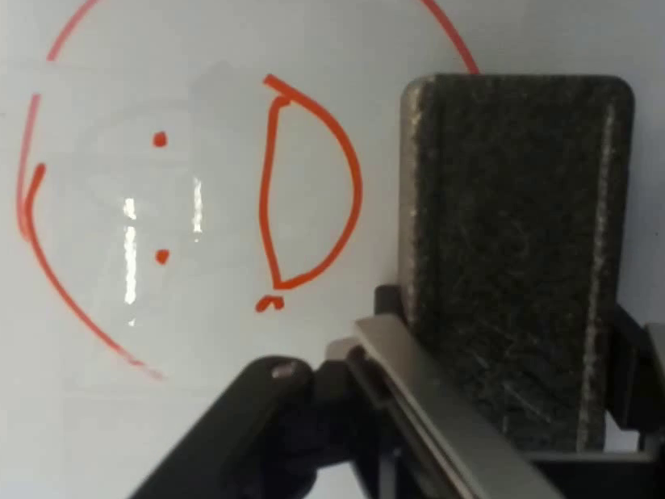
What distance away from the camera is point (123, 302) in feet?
0.547

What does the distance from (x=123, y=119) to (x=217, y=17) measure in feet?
0.115

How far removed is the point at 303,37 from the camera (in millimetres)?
149

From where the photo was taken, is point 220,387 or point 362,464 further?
point 220,387

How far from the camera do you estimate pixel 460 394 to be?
9.9 cm

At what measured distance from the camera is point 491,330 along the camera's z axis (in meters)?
0.133

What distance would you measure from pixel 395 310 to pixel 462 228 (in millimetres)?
30

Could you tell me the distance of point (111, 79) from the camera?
0.153 meters

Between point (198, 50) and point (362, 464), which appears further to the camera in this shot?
point (198, 50)

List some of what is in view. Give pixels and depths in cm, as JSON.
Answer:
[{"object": "red face drawing", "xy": [314, 188], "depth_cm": 15.8}, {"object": "dark eraser", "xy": [520, 204], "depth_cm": 12.6}]

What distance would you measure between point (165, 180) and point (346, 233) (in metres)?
0.049

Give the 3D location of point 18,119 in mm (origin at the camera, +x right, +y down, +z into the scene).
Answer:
(-78, -33, 156)

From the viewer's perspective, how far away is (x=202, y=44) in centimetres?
15.1

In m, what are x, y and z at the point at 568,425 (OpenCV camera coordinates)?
(0.056, 0.042, 0.137)

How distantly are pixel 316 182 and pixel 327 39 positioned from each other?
0.037 meters

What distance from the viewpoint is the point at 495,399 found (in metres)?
0.136

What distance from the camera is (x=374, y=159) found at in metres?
0.156

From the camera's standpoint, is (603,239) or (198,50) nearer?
(603,239)
